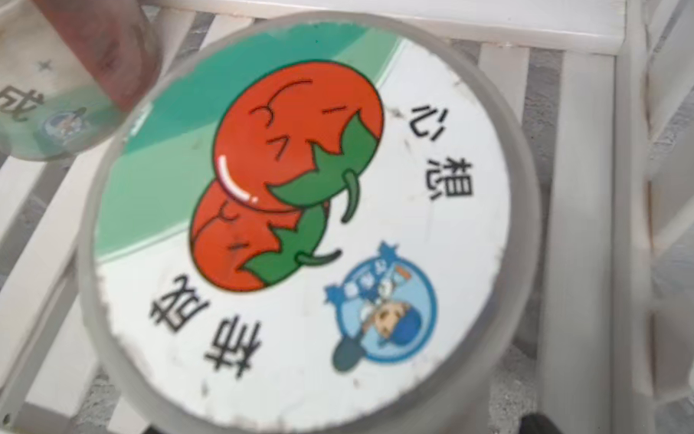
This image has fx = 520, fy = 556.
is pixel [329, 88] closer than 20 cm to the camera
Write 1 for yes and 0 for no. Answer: 1
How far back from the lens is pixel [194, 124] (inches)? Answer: Approx. 4.6 in
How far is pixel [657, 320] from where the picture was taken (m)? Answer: Approx. 0.140 m
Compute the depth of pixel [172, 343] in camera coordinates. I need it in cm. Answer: Approx. 9.7 cm
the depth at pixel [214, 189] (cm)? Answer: Approx. 10.8 cm
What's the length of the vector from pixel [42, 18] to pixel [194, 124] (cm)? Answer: Approx. 9.3 cm
